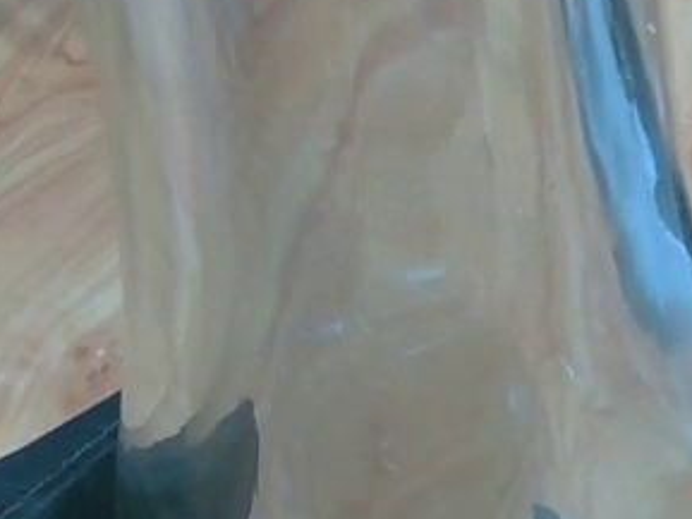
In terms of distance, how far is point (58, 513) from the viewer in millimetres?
104

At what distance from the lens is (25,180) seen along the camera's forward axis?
43.8 centimetres

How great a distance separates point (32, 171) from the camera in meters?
0.44

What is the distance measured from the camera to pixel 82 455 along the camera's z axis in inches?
4.50

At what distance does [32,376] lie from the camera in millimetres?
407
